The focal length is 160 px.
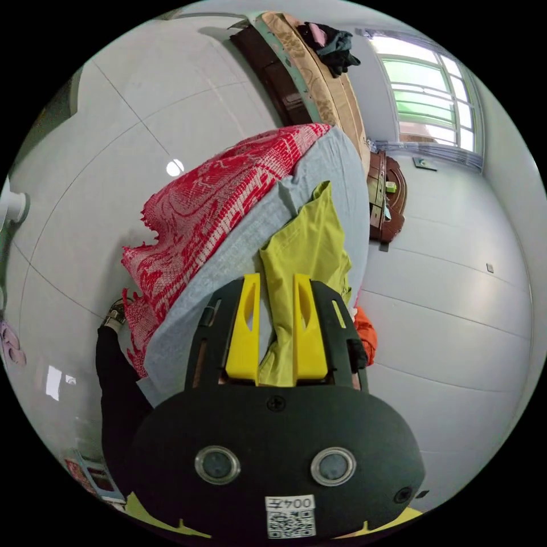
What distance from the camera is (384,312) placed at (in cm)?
114.8

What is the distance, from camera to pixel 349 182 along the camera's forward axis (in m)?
0.381

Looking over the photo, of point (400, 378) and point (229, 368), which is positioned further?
point (400, 378)

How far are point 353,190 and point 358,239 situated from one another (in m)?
0.238

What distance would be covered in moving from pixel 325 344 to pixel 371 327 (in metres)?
1.118

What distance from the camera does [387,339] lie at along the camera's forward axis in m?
1.046

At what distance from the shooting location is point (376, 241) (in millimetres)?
1469

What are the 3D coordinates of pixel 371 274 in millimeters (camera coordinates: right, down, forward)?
(894, -43, 1350)

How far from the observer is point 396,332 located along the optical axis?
3.382ft

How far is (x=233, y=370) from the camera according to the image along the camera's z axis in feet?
0.201

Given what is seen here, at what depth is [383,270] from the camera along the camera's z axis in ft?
4.284

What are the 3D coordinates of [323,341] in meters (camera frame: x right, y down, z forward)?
(0.024, 0.031, 0.074)

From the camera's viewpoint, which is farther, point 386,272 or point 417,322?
point 386,272

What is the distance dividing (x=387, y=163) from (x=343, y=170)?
2816 millimetres

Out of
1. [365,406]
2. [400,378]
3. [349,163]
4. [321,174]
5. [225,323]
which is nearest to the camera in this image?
[365,406]

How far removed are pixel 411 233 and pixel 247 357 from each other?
1990 mm

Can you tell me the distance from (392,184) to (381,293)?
155.9 centimetres

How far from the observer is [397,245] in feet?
4.389

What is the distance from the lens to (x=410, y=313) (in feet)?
3.397

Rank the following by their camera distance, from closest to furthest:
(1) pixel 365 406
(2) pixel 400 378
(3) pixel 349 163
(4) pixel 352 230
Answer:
(1) pixel 365 406, (3) pixel 349 163, (4) pixel 352 230, (2) pixel 400 378

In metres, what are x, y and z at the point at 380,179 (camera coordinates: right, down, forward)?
(1.390, -1.329, 1.617)

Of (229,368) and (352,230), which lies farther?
(352,230)
